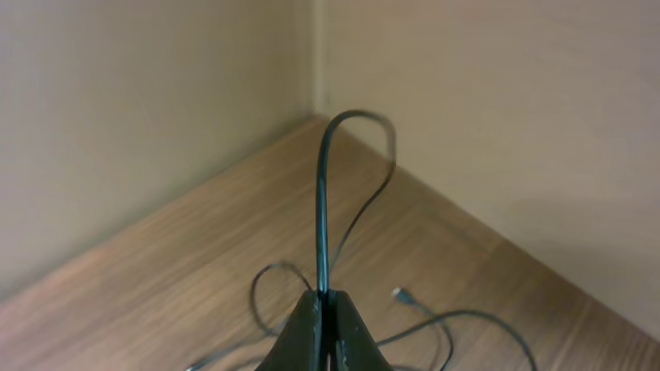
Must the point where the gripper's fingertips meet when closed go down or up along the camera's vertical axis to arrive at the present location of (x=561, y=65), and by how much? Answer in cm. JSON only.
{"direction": "up", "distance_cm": 14.8}

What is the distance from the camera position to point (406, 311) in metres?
0.409

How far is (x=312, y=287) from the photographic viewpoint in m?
0.429

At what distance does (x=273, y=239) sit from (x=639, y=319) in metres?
0.458

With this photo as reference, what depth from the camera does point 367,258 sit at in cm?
45.5

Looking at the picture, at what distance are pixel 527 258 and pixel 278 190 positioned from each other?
1.218 ft

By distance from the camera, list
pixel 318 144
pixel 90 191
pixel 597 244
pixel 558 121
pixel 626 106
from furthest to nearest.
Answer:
pixel 318 144 > pixel 90 191 > pixel 597 244 > pixel 558 121 > pixel 626 106

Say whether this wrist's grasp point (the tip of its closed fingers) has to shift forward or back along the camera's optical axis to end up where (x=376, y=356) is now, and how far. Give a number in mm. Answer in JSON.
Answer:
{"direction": "back", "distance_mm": 35}

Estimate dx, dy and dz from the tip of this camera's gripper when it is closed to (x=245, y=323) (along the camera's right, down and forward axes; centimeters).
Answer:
(-9.6, 13.1, 30.3)

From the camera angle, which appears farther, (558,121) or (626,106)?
(558,121)

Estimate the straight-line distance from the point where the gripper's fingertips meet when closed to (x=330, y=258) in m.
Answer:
0.366

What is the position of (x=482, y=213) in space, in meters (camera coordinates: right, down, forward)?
(0.227, 0.043, 0.488)

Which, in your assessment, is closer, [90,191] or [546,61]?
[546,61]

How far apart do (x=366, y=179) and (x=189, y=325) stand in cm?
32.5

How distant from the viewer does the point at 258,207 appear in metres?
0.508

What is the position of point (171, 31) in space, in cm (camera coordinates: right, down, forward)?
(-18.1, -17.9, 38.8)

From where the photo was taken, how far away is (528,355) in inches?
14.83

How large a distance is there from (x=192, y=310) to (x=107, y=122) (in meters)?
0.250

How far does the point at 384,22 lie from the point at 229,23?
0.665 feet

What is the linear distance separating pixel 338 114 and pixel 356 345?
1.893 feet

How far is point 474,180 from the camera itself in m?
0.467

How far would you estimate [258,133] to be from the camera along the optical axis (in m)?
0.594

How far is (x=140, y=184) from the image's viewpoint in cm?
48.3

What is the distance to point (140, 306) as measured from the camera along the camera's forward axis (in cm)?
41.0

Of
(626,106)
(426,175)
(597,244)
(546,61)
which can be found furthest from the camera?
(426,175)

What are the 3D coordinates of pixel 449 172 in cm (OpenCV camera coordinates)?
(18.1, -1.8, 49.5)

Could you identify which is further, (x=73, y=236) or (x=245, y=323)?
(x=73, y=236)
